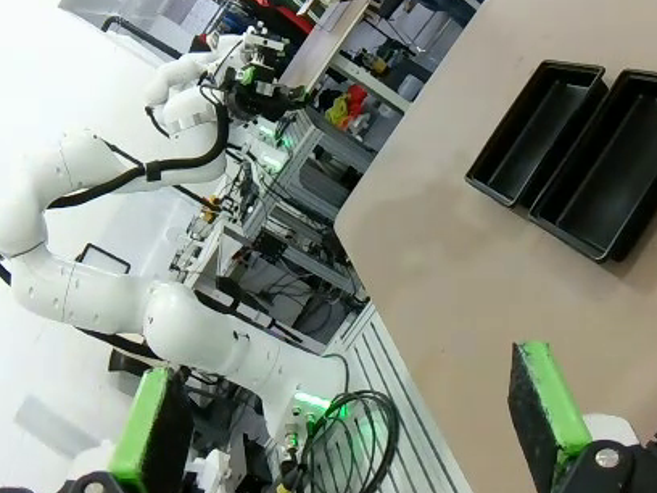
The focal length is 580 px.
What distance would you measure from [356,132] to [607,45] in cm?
379.3

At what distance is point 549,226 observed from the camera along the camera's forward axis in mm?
529

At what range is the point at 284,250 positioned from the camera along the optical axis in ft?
9.093

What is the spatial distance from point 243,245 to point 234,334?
2.216 m

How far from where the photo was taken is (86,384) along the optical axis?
3550 mm

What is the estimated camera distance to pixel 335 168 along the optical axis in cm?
329.2

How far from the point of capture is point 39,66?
12.202 feet

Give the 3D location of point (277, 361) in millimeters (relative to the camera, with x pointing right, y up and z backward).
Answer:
(-94, -209, -1049)

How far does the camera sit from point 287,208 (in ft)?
9.699

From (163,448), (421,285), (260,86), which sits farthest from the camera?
(260,86)

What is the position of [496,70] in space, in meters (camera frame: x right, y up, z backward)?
(0.264, 0.278, -0.867)

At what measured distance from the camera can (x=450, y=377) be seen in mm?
600

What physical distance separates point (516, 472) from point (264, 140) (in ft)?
8.620

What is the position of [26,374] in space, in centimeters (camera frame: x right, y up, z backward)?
(-189.2, -81.0, -327.2)

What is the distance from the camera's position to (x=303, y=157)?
2586 millimetres

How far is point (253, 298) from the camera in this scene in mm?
3030

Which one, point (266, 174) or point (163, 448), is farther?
point (266, 174)

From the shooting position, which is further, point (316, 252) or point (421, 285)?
point (316, 252)

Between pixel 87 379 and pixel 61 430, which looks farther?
pixel 87 379

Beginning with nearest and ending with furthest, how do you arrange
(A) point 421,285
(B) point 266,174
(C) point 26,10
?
1. (A) point 421,285
2. (B) point 266,174
3. (C) point 26,10

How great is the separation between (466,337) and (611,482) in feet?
1.769

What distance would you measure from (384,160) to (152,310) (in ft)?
1.673

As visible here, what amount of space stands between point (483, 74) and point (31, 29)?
3.817 m
